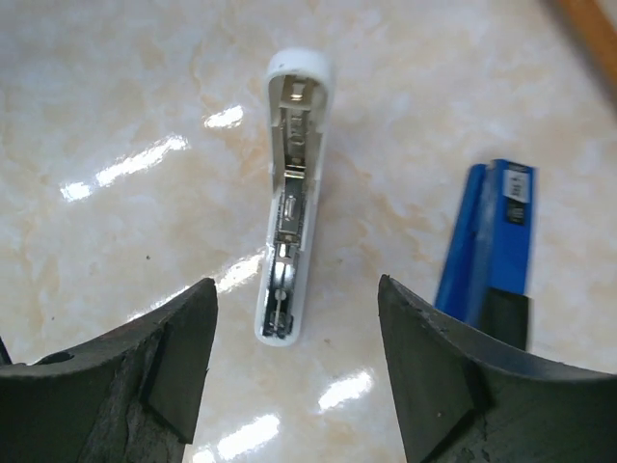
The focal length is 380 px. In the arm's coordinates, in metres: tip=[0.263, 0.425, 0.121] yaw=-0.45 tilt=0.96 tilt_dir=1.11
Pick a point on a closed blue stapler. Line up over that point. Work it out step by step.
Closed blue stapler: pixel (496, 241)
Where the gripper would land: (298, 279)
Gap right in the picture ≈ 0.110 m
Gap up in the picture ≈ 0.023 m
Picture right, in the arm's axes = (cos(yaw), sin(yaw)) = (cos(-0.45), sin(-0.45)) = (0.900, -0.435)
Picture up, in the arm's axes = (-sin(yaw), cos(yaw)) = (0.435, 0.900)
Move = gap right * picture right + gap up * picture up = 0.110 * (0.900, -0.435) + 0.023 * (0.435, 0.900) = (0.109, -0.027) m
Goal = tip + move = (0.263, 0.425) + (0.109, -0.027) = (0.372, 0.398) m
Distance to move = sqrt(0.109^2 + (-0.027)^2) = 0.112 m
Lined up before the move (within 0.02 m)? 0.112 >= 0.02, so no
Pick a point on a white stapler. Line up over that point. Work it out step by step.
White stapler: pixel (295, 193)
Where the gripper would land: (298, 279)
Gap right in the picture ≈ -0.002 m
Gap up in the picture ≈ 0.049 m
Picture right, in the arm's axes = (cos(yaw), sin(yaw)) = (cos(-0.45), sin(-0.45)) = (0.900, -0.435)
Picture up, in the arm's axes = (-sin(yaw), cos(yaw)) = (0.435, 0.900)
Move = gap right * picture right + gap up * picture up = -0.002 * (0.900, -0.435) + 0.049 * (0.435, 0.900) = (0.020, 0.045) m
Goal = tip + move = (0.263, 0.425) + (0.020, 0.045) = (0.283, 0.470) m
Distance to move = sqrt(0.020^2 + 0.045^2) = 0.049 m
Lined up before the move (within 0.02 m)? 0.049 >= 0.02, so no
